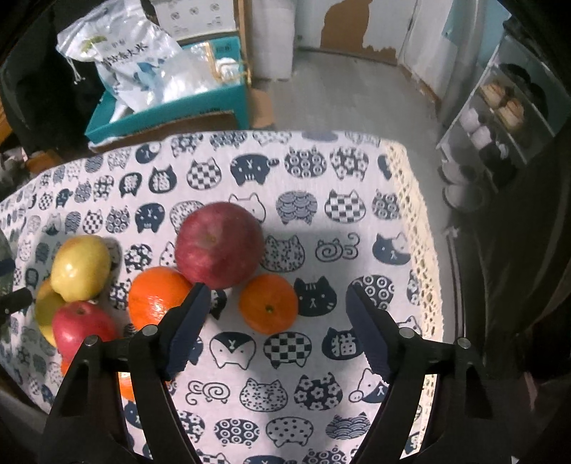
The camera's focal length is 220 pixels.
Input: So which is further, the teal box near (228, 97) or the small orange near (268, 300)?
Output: That would be the teal box.
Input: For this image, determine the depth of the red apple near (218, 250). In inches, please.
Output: 5.8 inches from the camera.
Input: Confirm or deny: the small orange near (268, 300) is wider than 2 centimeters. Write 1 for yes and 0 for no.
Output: 1
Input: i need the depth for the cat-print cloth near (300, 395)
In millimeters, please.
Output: Roughly 150 millimeters.
